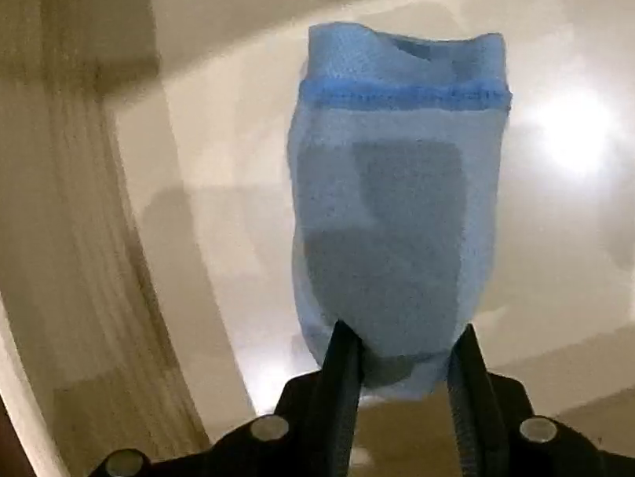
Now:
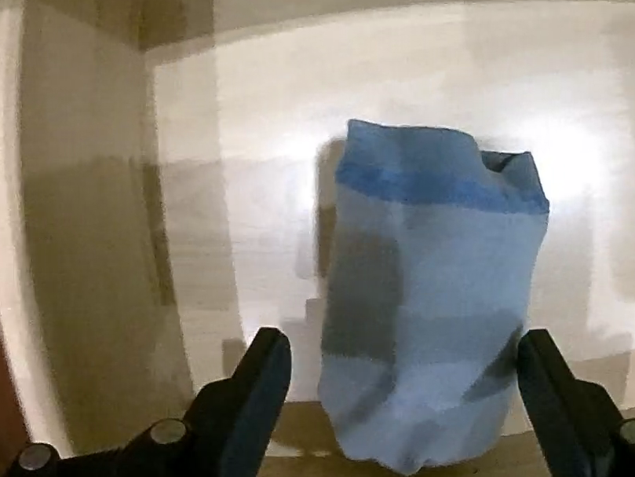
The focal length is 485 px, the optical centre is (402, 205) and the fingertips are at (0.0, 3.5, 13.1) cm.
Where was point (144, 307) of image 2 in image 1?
[138, 346]
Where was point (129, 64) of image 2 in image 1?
[87, 114]
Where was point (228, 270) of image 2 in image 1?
[218, 303]
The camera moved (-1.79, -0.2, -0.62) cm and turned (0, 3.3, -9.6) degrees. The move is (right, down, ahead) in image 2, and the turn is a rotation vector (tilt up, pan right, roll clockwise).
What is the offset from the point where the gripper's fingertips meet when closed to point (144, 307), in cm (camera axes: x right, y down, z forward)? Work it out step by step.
Same point in image 1: (138, 346)
Lens distortion: too large to triangulate
Estimated depth ≈ 13.9 cm
Right of the camera ≈ -8.4 cm
Down from the camera ≈ 3.3 cm
From the fingertips = (right, down, depth) - fingertips = (-8.4, 3.3, 13.9) - (0.0, 3.5, 13.1) = (-8.4, -0.2, 0.8) cm
Between the fingers? no
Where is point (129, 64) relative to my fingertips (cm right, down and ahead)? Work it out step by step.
Same point in image 1: (87, 114)
Lens distortion: too large to triangulate
Estimated depth ≈ 14.3 cm
Right of the camera ≈ -9.4 cm
Down from the camera ≈ -4.9 cm
From the fingertips = (right, down, depth) - fingertips = (-9.4, -4.9, 14.3) - (0.0, 3.5, 13.1) = (-9.4, -8.4, 1.2) cm
Between the fingers? no
